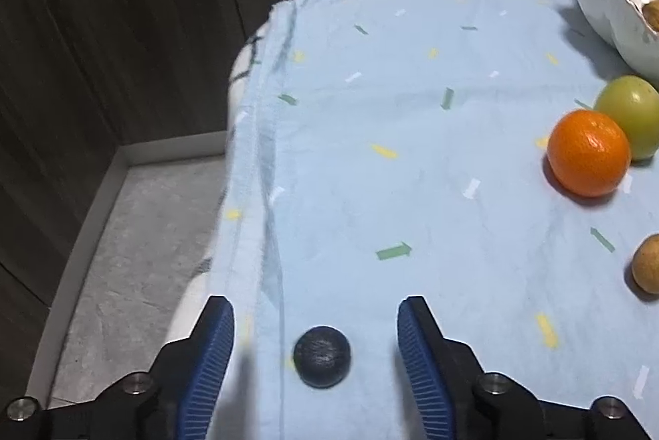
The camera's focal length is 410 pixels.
With the light blue cloth near (454, 161) as reference, camera depth of the small dark round fruit near (322, 357): closer.
direction to move the light blue cloth near (454, 161) to reach the small dark round fruit near (322, 357), left or right: left
The answer for where the small dark round fruit near (322, 357) is vertically in the image relative to the light blue cloth near (454, 161) is down.
